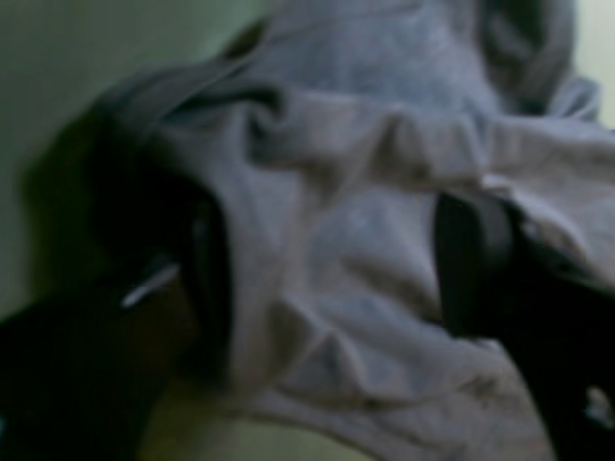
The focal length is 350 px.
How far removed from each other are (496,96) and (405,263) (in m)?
0.156

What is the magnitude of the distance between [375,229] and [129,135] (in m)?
0.117

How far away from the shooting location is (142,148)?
113 millimetres

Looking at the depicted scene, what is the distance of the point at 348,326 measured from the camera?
17.8 centimetres

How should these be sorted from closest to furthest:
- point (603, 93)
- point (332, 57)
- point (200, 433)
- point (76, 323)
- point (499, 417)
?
1. point (76, 323)
2. point (200, 433)
3. point (332, 57)
4. point (499, 417)
5. point (603, 93)

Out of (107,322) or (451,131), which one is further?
(451,131)

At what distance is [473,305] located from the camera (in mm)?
83

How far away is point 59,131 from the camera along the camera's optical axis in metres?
0.129

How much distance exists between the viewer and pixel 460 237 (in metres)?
0.086

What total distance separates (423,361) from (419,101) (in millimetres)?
156

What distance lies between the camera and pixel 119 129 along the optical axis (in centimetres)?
12.2

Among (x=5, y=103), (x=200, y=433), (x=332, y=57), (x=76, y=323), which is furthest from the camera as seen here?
(x=332, y=57)

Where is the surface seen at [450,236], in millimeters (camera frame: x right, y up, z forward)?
(39, -2, 92)

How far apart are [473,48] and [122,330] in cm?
27.1

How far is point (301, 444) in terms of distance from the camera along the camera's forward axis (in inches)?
6.89

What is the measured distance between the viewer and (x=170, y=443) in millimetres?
147

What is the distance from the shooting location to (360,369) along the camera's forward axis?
0.568ft

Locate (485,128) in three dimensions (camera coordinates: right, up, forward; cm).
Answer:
(10.5, 6.0, 19.4)

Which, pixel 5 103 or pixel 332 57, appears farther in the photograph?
pixel 332 57

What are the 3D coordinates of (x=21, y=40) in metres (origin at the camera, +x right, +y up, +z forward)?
(-0.094, 0.063, 0.125)

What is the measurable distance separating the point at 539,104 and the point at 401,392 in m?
0.227

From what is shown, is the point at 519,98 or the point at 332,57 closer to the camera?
the point at 332,57
